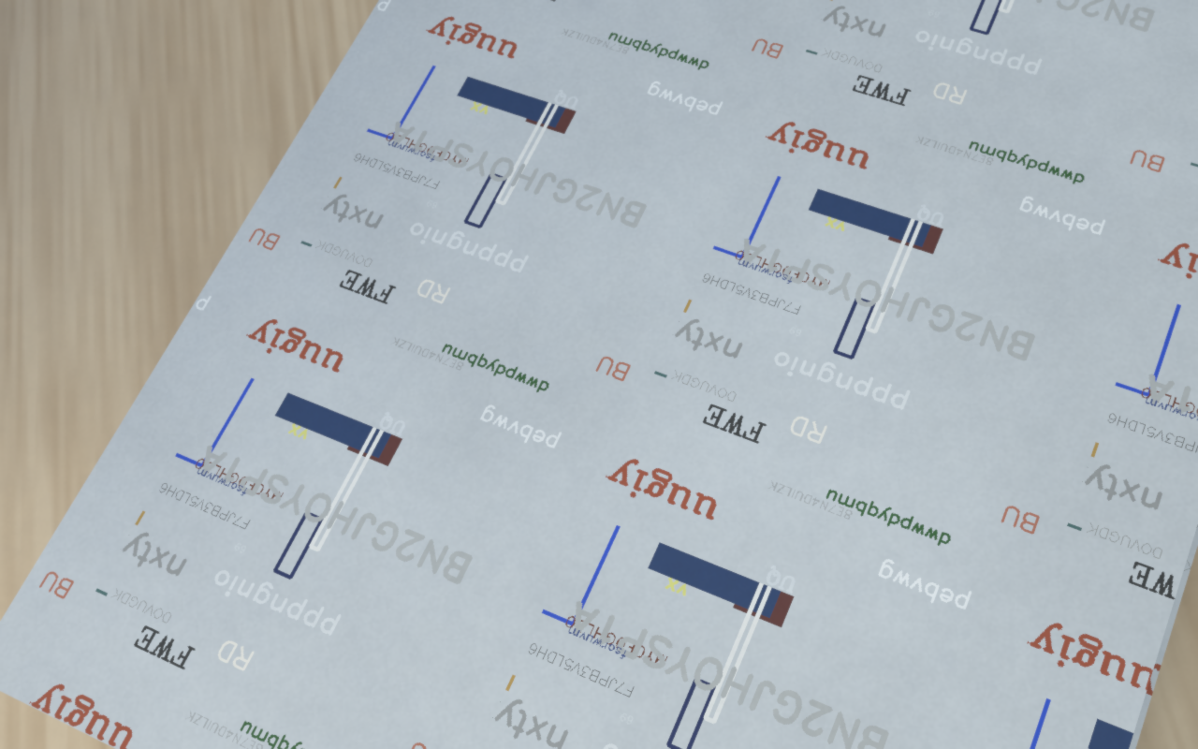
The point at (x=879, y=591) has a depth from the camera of 0.21 meters.
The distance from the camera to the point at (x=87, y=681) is 0.22 meters.
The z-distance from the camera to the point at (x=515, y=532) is 0.22 meters.
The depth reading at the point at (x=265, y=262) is 0.24 meters.
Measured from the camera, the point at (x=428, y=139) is 0.25 meters away.
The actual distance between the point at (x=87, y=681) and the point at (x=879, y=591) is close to 0.12 meters.
